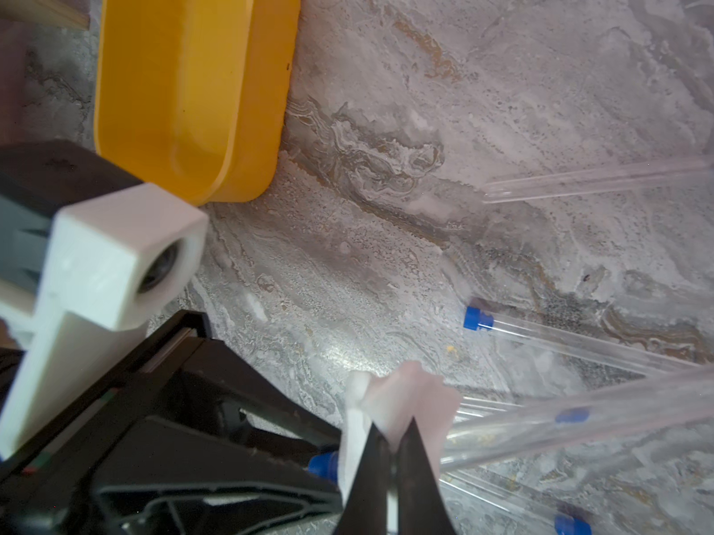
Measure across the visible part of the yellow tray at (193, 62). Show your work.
Real size ≈ 16.9 cm
Opposite edges: (96, 93), (285, 104)
Size in pixels = √((285 − 96)² + (104 − 93)²) = 189 px
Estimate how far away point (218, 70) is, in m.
0.300
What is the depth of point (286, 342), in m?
0.293
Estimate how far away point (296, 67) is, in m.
0.275
